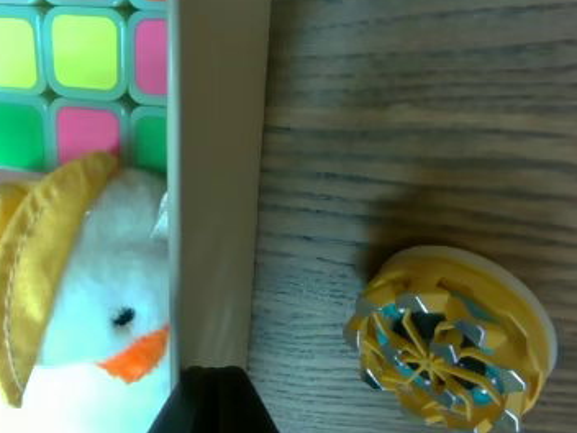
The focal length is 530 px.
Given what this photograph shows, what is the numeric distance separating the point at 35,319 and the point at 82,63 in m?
0.05

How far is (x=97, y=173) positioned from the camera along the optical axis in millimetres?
105

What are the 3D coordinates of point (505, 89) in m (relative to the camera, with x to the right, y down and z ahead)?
(0.059, -0.035, 0.155)

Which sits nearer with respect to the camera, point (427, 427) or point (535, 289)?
point (535, 289)

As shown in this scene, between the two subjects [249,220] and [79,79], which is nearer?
[79,79]

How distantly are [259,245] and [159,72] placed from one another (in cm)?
8.6

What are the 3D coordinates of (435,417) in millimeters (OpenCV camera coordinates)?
(42, 58, 164)

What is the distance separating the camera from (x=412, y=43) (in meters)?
0.15

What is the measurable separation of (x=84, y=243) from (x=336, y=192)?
90mm

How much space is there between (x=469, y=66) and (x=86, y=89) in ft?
0.34

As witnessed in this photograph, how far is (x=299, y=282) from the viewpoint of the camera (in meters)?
0.19

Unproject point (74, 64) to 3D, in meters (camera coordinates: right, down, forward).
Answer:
(-0.046, -0.033, 0.108)

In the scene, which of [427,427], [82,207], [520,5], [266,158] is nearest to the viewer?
[82,207]

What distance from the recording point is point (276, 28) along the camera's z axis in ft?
0.51

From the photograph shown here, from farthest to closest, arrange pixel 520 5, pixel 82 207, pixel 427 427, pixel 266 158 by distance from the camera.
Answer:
pixel 427 427 → pixel 266 158 → pixel 520 5 → pixel 82 207

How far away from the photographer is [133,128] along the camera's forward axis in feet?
0.37

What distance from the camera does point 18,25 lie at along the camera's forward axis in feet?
0.35

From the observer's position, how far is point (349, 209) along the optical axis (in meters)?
0.17

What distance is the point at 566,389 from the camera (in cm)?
19.0

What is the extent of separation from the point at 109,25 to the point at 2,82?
0.03 m

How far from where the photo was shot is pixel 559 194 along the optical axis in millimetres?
165

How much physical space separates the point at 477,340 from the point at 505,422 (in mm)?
26

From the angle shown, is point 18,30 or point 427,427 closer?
point 18,30
